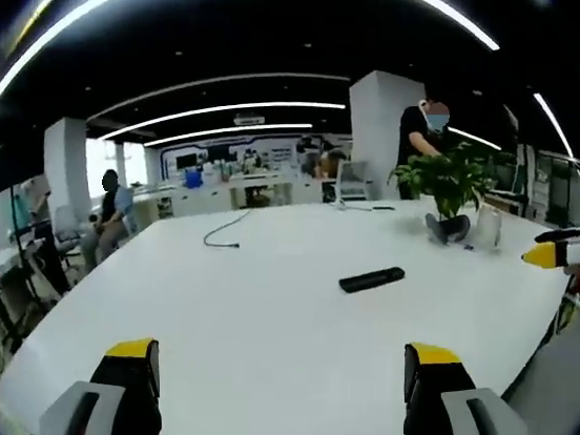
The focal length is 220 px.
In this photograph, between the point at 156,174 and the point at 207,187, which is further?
the point at 156,174

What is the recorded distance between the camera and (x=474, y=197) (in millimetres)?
574

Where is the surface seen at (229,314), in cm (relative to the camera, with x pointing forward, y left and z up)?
(33.6, 10.1, -16.1)

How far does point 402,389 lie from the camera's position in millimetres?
171

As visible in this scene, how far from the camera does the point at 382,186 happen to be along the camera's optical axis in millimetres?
2951

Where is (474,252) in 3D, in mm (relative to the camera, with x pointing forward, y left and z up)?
(480, -542, -90)

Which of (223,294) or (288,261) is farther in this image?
(288,261)

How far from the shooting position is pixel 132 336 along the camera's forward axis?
0.26m

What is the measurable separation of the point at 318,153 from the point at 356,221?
101.99 inches

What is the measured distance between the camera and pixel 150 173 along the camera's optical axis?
194.68 inches

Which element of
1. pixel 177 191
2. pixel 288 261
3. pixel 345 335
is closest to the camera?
pixel 345 335

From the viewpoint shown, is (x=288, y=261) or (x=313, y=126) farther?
(x=313, y=126)

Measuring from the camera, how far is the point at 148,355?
7.1cm

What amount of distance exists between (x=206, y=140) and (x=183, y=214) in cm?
336.5

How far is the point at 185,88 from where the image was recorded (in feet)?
10.68

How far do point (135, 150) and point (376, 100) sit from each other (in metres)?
5.74

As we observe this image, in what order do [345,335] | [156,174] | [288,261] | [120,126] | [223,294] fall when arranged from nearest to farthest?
[345,335]
[223,294]
[288,261]
[120,126]
[156,174]

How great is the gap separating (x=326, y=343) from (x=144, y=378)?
261 mm

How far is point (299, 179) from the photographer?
2962 mm

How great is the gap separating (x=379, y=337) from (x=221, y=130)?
5743 millimetres

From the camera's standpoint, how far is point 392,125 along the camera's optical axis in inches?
107.07

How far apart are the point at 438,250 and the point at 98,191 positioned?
5.42 meters

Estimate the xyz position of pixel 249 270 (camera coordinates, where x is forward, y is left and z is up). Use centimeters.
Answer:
(49.4, 9.3, -12.1)
